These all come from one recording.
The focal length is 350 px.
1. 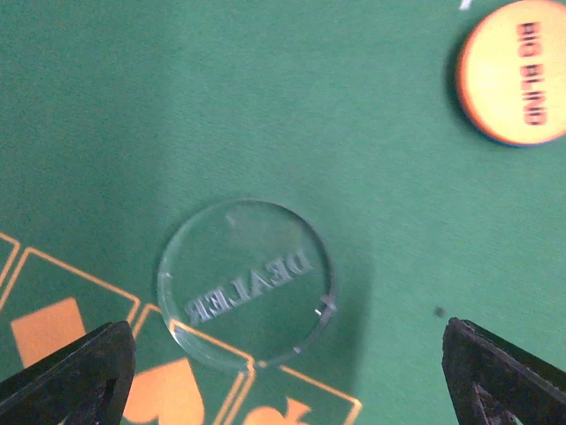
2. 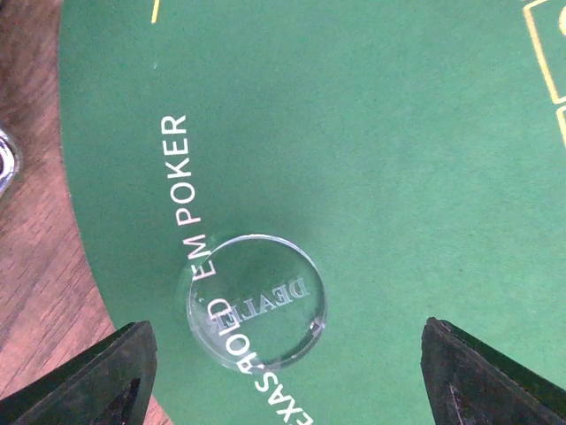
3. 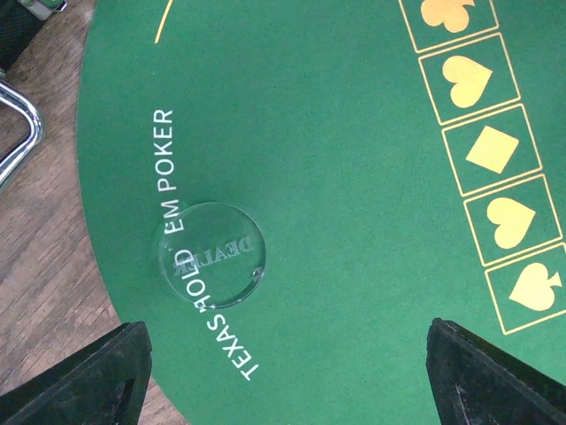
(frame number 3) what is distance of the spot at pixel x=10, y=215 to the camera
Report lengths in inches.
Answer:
7.7
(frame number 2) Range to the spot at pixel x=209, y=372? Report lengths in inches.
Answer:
6.3
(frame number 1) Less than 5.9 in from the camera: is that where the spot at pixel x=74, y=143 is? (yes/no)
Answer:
yes
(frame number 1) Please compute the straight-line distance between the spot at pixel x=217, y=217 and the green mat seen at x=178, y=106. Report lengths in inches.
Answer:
1.6
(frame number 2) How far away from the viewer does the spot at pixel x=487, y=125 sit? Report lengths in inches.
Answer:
5.8
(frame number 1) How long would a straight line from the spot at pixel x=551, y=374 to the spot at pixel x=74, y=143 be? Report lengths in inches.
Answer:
5.6
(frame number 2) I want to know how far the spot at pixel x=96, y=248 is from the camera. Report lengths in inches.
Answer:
6.0
